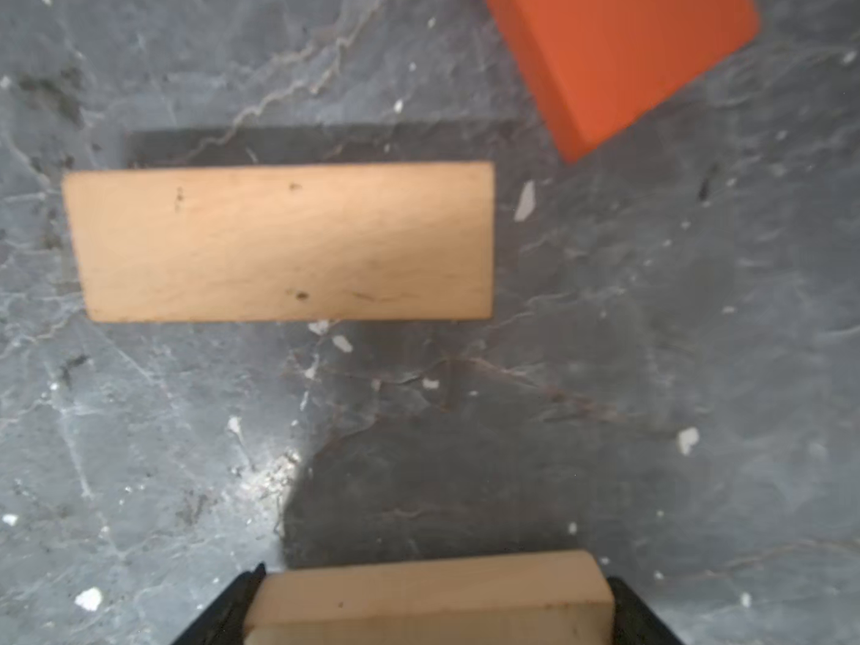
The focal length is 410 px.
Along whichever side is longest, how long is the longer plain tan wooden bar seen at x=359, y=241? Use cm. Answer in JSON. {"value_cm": 7.4}
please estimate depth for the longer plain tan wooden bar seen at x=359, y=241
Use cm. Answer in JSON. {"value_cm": 7.1}
